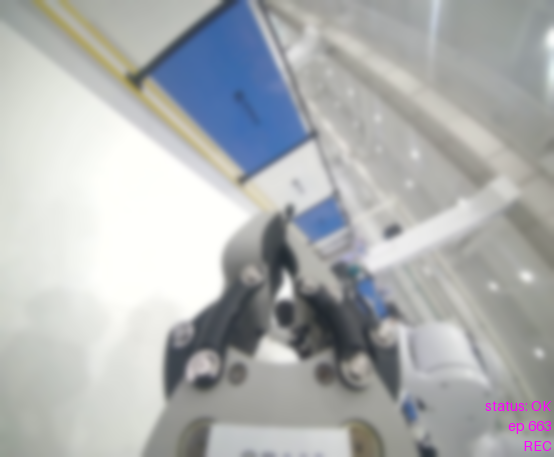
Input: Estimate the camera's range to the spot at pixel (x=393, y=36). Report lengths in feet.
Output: approximately 15.0 ft
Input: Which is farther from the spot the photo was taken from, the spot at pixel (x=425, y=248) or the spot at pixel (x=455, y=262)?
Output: the spot at pixel (x=455, y=262)
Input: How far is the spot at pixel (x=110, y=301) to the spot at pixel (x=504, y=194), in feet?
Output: approximately 16.8 ft
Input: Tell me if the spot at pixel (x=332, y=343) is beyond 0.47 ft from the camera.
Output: no
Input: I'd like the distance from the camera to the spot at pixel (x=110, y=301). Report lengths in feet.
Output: approximately 0.6 ft
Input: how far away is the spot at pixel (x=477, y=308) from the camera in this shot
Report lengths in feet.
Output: approximately 15.3 ft
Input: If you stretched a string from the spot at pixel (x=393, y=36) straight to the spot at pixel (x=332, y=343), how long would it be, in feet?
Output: approximately 22.8 ft
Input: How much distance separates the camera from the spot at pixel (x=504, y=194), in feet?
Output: approximately 10.8 ft
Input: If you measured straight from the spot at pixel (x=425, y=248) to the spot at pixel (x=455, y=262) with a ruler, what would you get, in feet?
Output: approximately 6.2 ft
